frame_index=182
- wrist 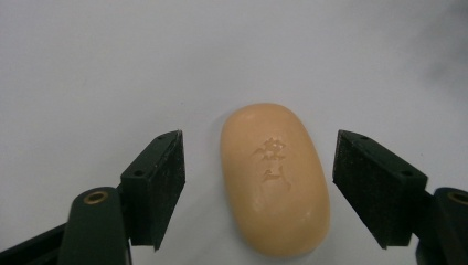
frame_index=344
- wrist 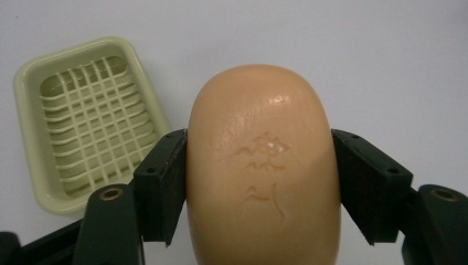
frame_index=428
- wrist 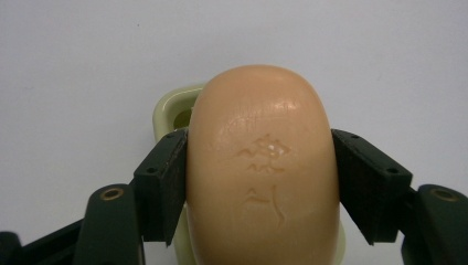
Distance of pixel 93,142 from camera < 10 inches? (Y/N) Y
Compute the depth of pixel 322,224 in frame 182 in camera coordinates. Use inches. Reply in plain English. The depth is 5.1 inches.
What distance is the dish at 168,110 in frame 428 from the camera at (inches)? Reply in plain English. 5.7 inches, roughly.
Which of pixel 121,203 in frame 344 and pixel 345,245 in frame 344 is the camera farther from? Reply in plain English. Pixel 345,245 in frame 344.
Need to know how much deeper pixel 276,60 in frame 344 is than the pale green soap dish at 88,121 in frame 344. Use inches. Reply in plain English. by 2.0 inches
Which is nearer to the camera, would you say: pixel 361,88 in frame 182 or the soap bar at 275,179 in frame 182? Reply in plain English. The nearer one is the soap bar at 275,179 in frame 182.
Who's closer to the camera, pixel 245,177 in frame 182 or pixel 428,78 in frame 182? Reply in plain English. Pixel 245,177 in frame 182, it seems.
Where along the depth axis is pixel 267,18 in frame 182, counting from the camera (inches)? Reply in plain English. Looks like 8.6 inches.
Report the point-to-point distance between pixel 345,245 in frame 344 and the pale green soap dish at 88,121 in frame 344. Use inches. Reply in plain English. roughly 7.9 inches
